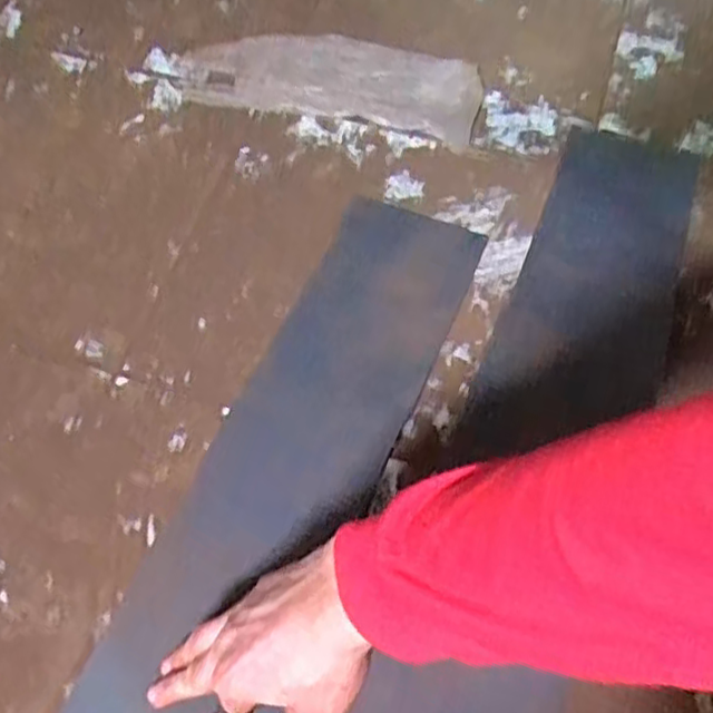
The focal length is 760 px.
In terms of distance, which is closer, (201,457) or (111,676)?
(111,676)

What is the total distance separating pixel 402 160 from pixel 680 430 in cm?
47.5

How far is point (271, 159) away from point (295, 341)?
0.599ft

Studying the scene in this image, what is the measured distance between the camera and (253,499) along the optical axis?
52.4 centimetres

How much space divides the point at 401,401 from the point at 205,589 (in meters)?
0.188

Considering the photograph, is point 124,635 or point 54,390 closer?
point 124,635

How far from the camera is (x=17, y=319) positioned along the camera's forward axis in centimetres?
59.5

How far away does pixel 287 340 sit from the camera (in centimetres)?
57.8

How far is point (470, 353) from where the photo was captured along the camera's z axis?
0.583m

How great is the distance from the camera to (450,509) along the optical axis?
314 mm

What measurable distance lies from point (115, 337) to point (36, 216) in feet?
0.460

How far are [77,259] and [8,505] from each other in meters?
0.202

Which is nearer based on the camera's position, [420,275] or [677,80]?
[420,275]

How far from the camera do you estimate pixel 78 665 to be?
0.473m

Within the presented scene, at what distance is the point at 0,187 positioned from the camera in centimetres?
65.5

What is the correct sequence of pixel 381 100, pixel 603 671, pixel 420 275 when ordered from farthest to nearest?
pixel 381 100 > pixel 420 275 > pixel 603 671

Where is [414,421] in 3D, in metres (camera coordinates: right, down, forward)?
(0.042, 0.047, 0.550)

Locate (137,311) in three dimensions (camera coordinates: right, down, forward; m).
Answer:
(-0.170, -0.035, 0.595)

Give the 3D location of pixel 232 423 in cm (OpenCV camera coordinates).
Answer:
(-9.0, 4.9, 55.1)

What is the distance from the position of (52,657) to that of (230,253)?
1.044 feet

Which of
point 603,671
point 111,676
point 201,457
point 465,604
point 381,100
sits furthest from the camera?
point 381,100

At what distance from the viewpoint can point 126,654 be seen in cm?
47.5

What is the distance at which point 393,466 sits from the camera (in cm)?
52.9
